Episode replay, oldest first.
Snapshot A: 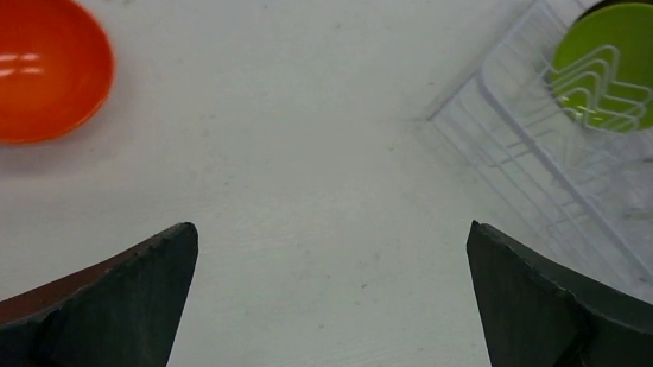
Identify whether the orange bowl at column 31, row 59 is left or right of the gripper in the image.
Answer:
left
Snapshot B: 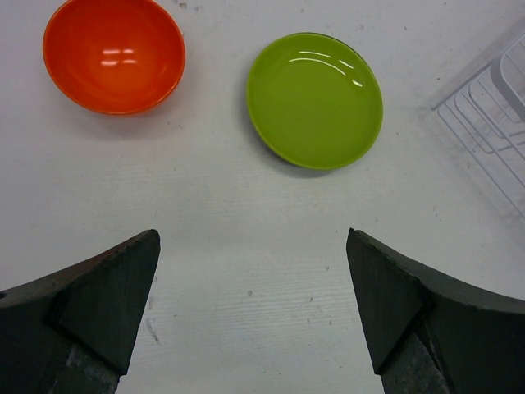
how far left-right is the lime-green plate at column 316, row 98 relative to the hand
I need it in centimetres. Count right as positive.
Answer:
6.2
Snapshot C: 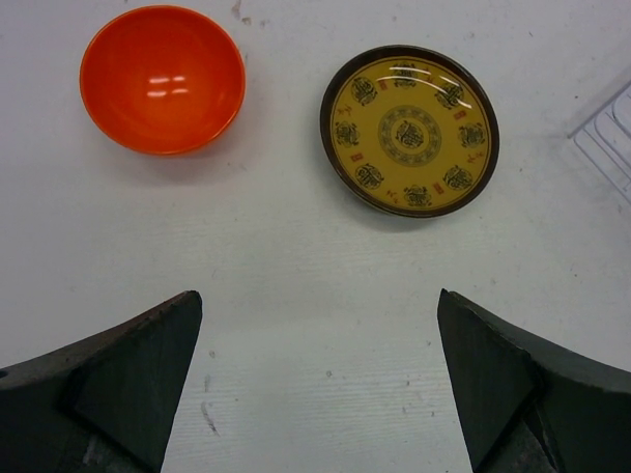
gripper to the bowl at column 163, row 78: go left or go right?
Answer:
left
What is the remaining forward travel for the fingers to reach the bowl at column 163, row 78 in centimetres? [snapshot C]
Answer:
22.6
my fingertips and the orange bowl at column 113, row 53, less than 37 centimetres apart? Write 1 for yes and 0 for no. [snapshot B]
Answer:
1
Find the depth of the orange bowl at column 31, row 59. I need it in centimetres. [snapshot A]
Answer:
31.6
